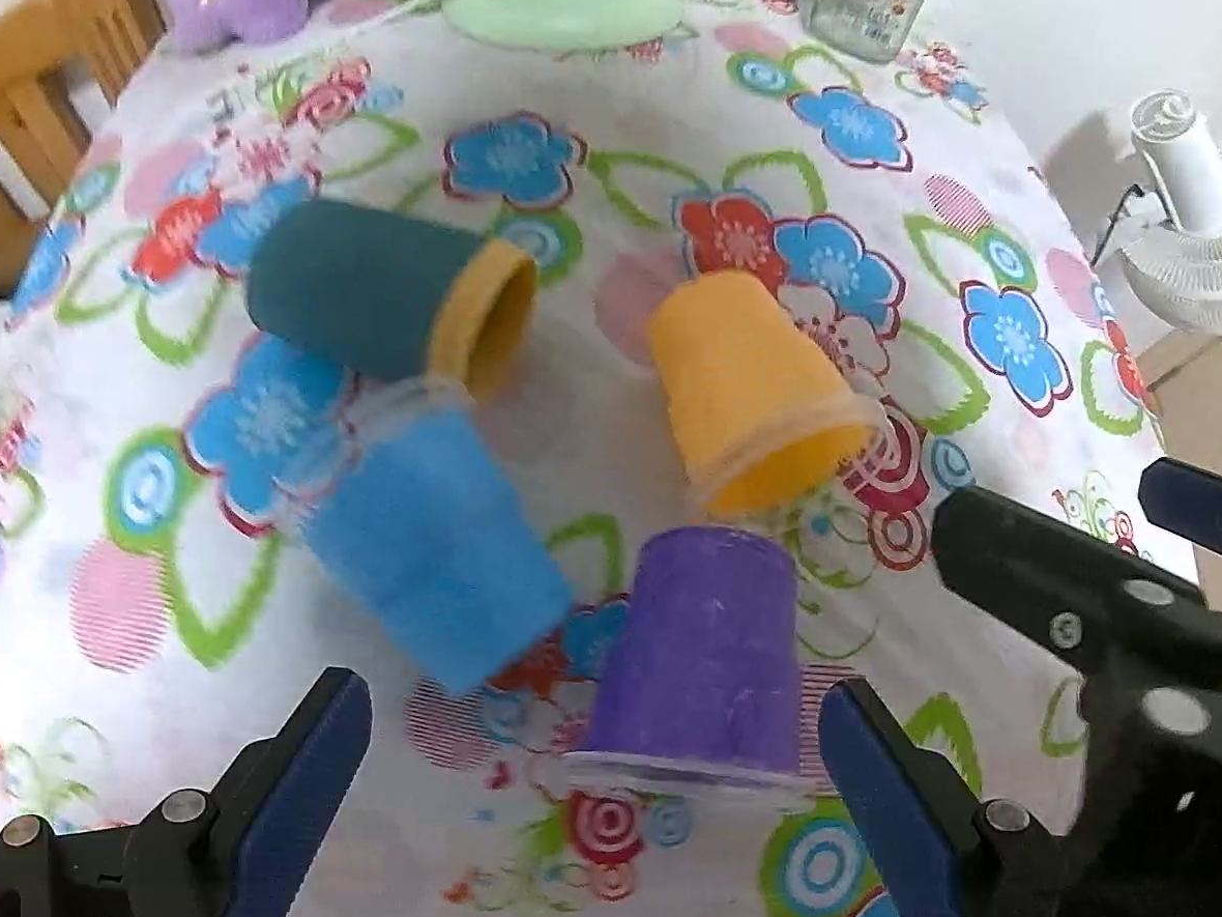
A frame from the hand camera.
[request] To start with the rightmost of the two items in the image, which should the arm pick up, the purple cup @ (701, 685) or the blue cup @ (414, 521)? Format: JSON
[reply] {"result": "the purple cup"}
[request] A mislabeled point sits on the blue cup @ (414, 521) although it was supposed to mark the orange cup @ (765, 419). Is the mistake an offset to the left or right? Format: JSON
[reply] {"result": "left"}
